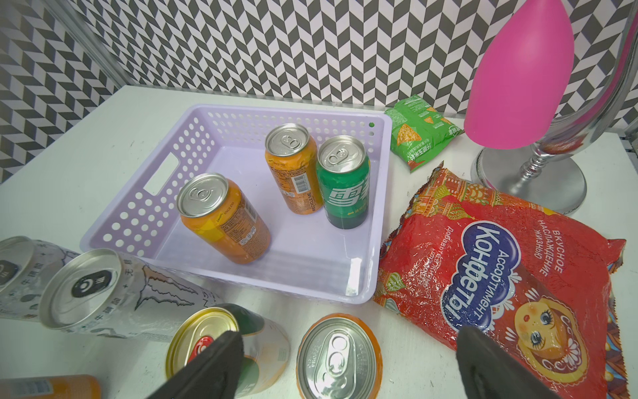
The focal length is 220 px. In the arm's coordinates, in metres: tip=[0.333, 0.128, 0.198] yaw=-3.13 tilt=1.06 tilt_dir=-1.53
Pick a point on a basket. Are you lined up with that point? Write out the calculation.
Basket: pixel (138, 213)
Spot straight below the gripper: (345, 350)
Error right in the image ≈ -0.296 m
Error up in the image ≈ 0.160 m
Image right, in the arm's axes = (cos(yaw), sin(yaw)) = (cos(-3.13), sin(-3.13)) = (-1.000, -0.012)
Image up, in the arm's axes = (-sin(yaw), cos(yaw)) = (0.012, -1.000)
Move = error right × image right + error up × image up = -0.296 × (-1.000, -0.012) + 0.160 × (0.012, -1.000) = (0.298, -0.156) m
Goal = tip + move = (0.333, 0.128) + (0.298, -0.156) = (0.631, -0.028) m
Distance to move = √(0.298² + (-0.156)²) = 0.336 m
Lined up (within 0.02 m)? 0.336 ≥ 0.02, so no
